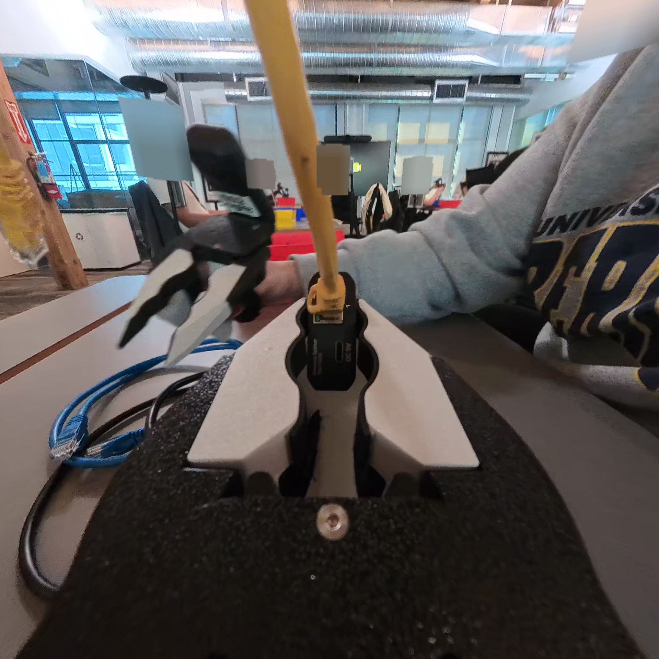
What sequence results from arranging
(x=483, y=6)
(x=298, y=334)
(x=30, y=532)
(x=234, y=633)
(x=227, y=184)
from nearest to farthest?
1. (x=234, y=633)
2. (x=298, y=334)
3. (x=30, y=532)
4. (x=227, y=184)
5. (x=483, y=6)

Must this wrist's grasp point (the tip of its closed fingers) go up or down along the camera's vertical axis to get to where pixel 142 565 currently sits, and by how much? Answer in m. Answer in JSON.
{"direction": "down", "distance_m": 0.053}

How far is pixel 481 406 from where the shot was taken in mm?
77

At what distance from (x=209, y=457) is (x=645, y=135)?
0.38m

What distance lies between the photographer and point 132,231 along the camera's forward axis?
403.9 cm

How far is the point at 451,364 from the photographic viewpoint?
1.016 feet

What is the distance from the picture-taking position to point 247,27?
321.1 cm

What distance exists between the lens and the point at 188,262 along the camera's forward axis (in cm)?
25.2

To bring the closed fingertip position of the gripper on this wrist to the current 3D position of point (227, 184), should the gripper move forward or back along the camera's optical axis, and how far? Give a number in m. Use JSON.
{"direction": "forward", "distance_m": 0.085}

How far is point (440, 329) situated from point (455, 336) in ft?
0.08

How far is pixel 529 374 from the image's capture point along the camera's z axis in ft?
0.95

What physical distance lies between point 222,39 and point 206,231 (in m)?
5.27

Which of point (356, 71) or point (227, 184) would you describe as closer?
point (227, 184)

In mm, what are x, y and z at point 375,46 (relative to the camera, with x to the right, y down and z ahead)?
(699, -4288, 4189)

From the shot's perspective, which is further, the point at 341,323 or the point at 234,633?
the point at 341,323

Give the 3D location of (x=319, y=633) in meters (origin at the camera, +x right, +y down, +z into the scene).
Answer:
(-0.001, 0.042, 0.038)

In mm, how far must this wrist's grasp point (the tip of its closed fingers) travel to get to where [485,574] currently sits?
123

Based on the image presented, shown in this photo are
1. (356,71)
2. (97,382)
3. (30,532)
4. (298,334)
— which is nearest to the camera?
(298,334)

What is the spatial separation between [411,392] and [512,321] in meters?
0.40

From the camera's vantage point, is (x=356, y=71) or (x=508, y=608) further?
(x=356, y=71)

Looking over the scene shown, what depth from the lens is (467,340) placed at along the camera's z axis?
36.1cm

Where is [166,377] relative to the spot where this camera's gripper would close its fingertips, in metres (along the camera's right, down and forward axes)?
(-0.172, 0.066, 0.141)

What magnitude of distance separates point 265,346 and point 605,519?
215 mm

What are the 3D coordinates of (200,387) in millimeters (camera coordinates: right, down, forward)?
(-38, 17, 82)

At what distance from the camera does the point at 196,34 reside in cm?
360.0

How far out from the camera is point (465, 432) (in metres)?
0.07

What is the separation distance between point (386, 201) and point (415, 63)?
2981 millimetres
